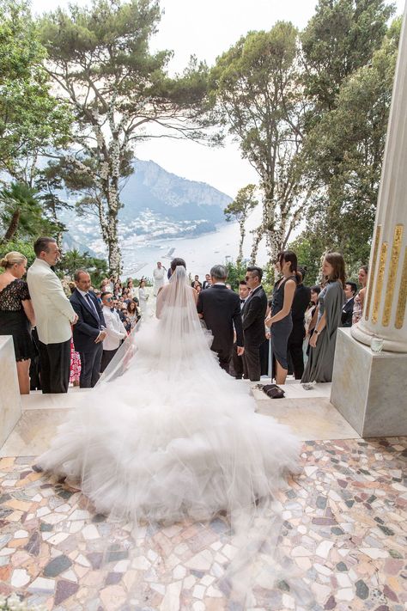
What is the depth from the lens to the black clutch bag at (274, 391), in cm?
323.8
